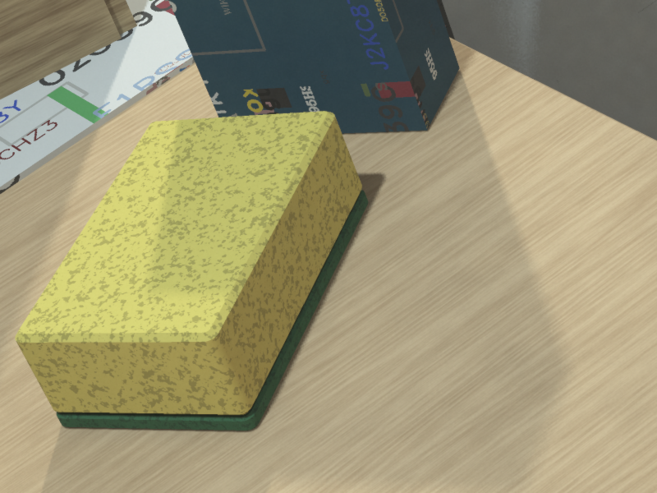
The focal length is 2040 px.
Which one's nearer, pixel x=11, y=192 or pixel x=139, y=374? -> pixel x=139, y=374
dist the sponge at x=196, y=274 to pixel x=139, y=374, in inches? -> roughly 1.4 inches
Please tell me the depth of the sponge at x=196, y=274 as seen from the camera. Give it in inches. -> roughly 25.3 inches
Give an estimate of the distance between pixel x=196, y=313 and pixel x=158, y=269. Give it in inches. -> roughly 1.3 inches
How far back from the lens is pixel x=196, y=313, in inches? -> roughly 24.7 inches
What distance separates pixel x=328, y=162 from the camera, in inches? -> roughly 27.1 inches
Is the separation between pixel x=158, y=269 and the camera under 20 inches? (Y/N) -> N
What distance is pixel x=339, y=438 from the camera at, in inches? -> roughly 24.6 inches
